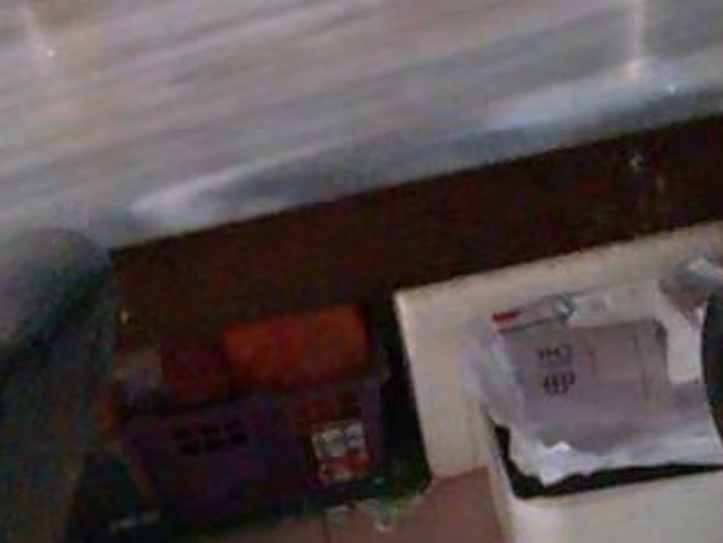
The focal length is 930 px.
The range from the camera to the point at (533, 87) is 14.5 in.
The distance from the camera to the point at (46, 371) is 3.2 in.
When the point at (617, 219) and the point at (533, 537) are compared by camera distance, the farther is the point at (533, 537).
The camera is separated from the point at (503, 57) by 15.7 in.
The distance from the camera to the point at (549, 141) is 14.3 in.
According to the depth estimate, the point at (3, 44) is 21.4 in from the camera.
